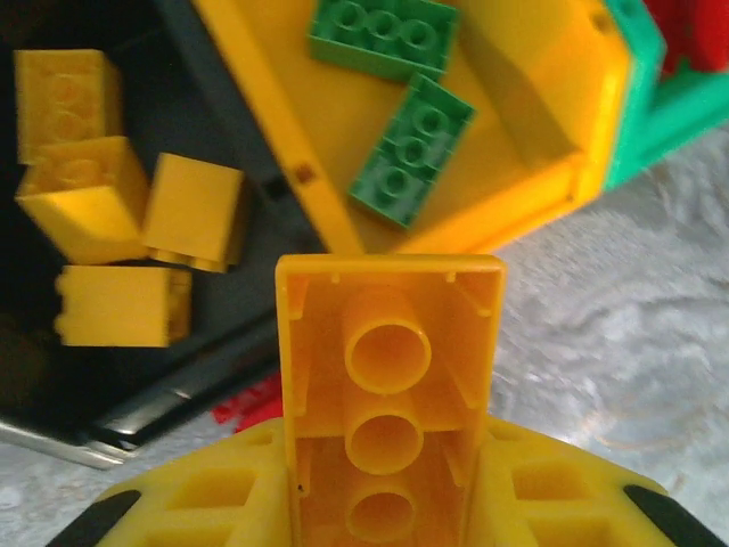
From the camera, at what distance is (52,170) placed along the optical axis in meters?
0.164

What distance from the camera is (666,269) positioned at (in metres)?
0.235

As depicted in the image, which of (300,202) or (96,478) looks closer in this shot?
(300,202)

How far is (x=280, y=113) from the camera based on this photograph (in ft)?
0.454

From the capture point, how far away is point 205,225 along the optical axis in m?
0.180

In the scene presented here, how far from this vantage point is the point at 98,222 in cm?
16.9

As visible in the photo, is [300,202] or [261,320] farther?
[261,320]

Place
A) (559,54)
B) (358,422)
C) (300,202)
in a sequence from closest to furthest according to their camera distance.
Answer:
1. (358,422)
2. (300,202)
3. (559,54)

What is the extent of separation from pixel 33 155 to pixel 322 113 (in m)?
0.123

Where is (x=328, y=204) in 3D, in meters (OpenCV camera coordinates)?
(-0.013, -0.022, 0.139)

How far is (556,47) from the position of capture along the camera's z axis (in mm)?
169

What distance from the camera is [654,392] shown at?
9.16 inches

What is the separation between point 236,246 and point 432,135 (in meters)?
0.100

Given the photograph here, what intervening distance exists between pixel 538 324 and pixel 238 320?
14.9cm

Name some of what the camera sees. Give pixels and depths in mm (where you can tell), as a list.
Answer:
- yellow bin [309,127]
- yellow brick [387,377]: 72 mm
- black bin [172,103]: 211 mm

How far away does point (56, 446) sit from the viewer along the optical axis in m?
0.154

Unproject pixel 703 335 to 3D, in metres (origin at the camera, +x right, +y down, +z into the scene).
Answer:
(0.178, 0.033, 0.236)

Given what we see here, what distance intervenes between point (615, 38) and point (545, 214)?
69 mm
